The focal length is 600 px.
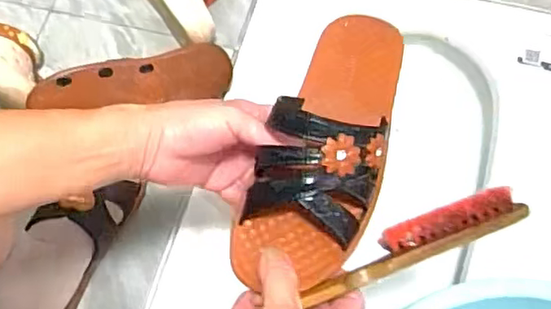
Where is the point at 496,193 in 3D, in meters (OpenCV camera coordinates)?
(0.141, 0.025, 0.385)

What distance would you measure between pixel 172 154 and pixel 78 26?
44.4 cm

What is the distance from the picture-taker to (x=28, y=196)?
376mm

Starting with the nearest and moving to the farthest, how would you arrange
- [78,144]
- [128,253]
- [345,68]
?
1. [78,144]
2. [345,68]
3. [128,253]

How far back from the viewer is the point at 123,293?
25.52 inches

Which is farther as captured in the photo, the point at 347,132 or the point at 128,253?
the point at 128,253

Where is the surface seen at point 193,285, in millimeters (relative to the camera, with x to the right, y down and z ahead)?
(-90, 144, 654)

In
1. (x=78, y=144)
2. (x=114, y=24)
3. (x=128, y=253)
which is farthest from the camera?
(x=114, y=24)

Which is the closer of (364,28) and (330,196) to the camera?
(330,196)

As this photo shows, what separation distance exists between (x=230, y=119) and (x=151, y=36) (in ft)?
1.320

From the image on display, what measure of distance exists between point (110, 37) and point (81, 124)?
42.4 centimetres

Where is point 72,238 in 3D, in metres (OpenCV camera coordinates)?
(-0.204, 0.085, 0.600)

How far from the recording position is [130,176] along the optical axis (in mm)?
413

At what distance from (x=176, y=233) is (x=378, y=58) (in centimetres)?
32.2

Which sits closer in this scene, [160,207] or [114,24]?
[160,207]

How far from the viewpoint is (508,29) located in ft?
2.445

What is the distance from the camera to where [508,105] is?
0.726 m

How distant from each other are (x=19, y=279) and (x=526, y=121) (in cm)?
58.4

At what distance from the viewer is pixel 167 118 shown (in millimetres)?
405

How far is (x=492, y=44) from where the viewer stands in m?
0.744

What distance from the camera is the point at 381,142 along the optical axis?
0.406m

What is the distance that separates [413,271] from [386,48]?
12.97 inches

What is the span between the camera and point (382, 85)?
0.458 meters
